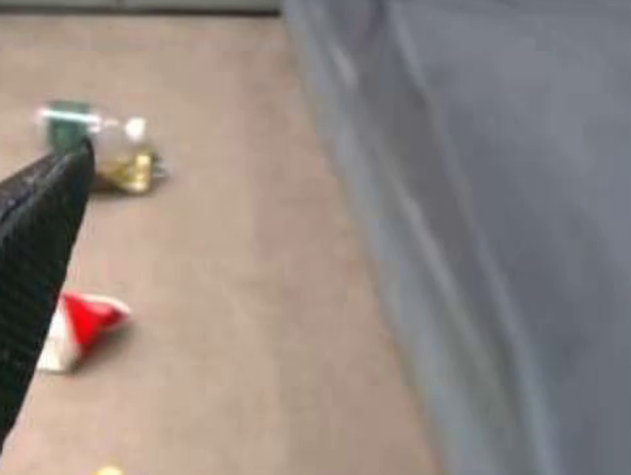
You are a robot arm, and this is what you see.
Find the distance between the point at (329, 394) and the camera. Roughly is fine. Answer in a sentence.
Looking through the camera, the point at (329, 394) is about 0.71 m away.
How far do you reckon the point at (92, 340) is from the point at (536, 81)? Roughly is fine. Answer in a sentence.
Taking depth into account, the point at (92, 340) and the point at (536, 81) are 0.52 m apart.
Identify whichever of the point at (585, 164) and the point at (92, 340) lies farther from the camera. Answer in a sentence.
Of the point at (585, 164) and the point at (92, 340), the one sitting further away is the point at (92, 340).
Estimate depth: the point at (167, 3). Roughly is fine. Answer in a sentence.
Relative to the camera, the point at (167, 3) sits at a depth of 1.65 m.
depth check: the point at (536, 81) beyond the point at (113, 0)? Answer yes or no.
no
